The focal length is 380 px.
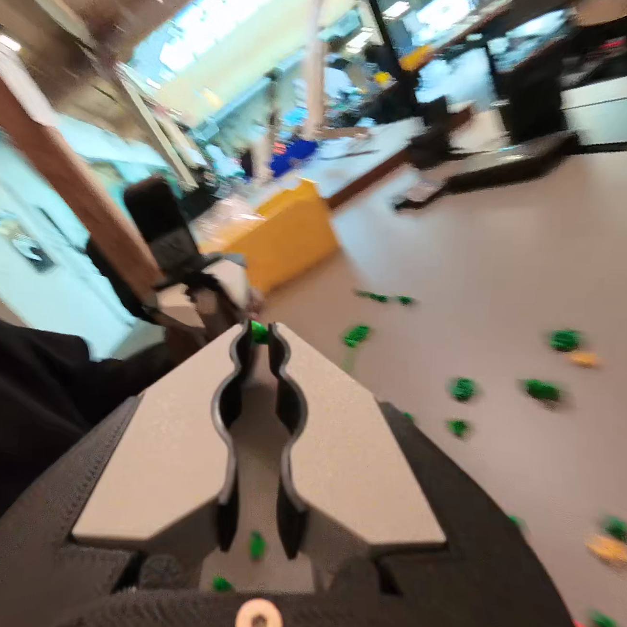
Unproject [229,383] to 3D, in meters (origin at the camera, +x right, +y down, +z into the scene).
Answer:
(-0.023, 0.019, 0.097)

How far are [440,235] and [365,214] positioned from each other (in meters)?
0.256

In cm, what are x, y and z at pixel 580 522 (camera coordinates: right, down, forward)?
(10.7, 8.7, 16.4)

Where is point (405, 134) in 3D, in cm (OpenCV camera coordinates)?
(20.4, -41.5, 102.9)

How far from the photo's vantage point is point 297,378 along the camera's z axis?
0.329ft

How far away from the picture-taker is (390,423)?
0.290 feet

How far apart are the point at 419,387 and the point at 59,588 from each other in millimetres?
255

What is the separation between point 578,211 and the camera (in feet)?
1.230

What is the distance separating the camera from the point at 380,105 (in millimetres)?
4366

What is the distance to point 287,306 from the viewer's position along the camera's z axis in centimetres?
53.8

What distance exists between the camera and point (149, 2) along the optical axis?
5.114 meters

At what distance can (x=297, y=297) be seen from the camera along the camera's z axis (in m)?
0.553

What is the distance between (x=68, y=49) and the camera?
190.70 inches

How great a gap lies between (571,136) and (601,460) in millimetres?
413

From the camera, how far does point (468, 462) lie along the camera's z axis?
0.209 m

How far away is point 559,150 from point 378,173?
44.6 cm
